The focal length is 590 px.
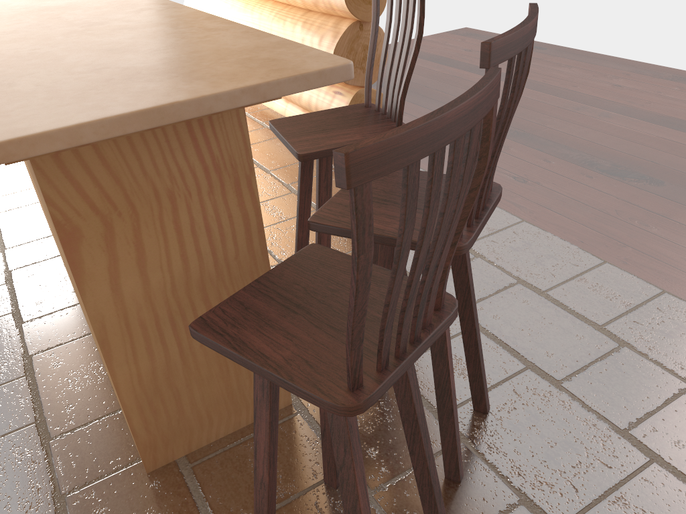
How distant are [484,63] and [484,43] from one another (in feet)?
0.12

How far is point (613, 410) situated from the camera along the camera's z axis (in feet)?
6.67

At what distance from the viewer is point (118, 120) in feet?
3.58

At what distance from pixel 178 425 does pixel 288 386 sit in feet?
3.39

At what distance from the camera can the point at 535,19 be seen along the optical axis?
4.17ft

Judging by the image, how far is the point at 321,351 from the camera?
1104mm

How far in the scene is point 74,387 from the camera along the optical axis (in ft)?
7.62

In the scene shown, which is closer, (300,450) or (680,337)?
(300,450)

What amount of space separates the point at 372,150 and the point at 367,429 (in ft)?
4.94

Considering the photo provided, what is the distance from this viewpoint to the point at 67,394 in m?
2.29

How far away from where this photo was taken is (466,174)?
0.94 meters

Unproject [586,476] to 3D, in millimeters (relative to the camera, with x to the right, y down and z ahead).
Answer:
(747, 673, 1821)

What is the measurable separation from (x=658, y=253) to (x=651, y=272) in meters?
0.17

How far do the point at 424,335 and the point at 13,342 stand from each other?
2.18 meters

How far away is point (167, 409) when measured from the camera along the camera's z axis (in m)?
1.88

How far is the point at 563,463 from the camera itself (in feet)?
6.12

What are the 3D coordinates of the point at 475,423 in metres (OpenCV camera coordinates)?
(0.45, 0.57, 2.03)

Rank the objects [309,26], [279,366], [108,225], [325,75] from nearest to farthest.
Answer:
[279,366], [325,75], [108,225], [309,26]

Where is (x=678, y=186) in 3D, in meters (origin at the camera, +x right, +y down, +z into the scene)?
(1.91, -0.40, 3.39)

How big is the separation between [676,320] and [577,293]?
392mm

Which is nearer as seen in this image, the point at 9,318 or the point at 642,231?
the point at 9,318

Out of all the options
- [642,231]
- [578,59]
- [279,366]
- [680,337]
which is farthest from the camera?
[578,59]

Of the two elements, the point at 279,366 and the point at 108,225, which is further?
the point at 108,225
